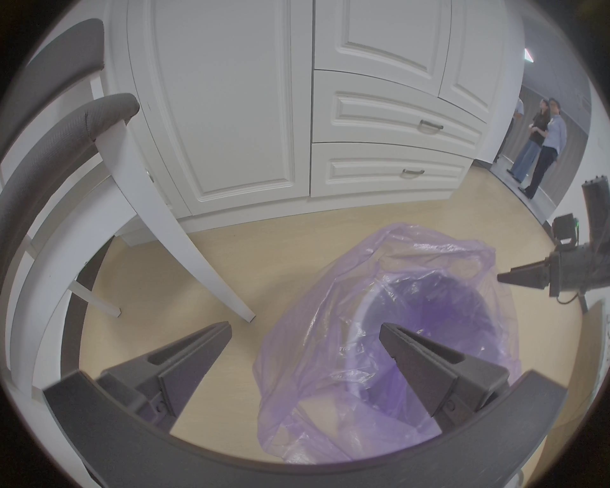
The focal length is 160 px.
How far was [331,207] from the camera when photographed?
1.997ft

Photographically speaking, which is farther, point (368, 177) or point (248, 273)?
point (368, 177)

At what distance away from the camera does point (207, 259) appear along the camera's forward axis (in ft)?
1.58

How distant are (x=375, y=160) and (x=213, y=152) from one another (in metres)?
0.48

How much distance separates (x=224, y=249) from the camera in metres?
0.51

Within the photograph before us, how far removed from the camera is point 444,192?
0.65 m

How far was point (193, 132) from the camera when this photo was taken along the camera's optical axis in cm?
29.9

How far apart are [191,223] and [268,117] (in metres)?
0.44

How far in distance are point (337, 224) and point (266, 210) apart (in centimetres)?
25.4

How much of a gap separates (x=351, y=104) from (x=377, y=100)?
0.252ft

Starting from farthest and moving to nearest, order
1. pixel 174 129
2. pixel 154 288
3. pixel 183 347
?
pixel 154 288 > pixel 174 129 > pixel 183 347

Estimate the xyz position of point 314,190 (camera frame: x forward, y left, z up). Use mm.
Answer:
(520, -35, 177)

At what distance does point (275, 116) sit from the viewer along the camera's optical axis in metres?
0.32

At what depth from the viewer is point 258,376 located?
0.29 m

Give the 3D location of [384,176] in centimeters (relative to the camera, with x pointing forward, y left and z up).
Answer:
(52.4, -28.7, 24.1)

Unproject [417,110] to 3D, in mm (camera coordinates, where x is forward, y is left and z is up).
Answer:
(335, -334, 396)

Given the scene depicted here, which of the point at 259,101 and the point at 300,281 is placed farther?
the point at 300,281

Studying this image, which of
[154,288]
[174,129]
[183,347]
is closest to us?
[183,347]

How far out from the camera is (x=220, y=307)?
0.39 meters

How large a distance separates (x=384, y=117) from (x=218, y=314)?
0.69 metres

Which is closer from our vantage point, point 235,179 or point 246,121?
point 246,121

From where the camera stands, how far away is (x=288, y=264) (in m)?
0.47

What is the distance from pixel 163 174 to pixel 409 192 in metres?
0.88
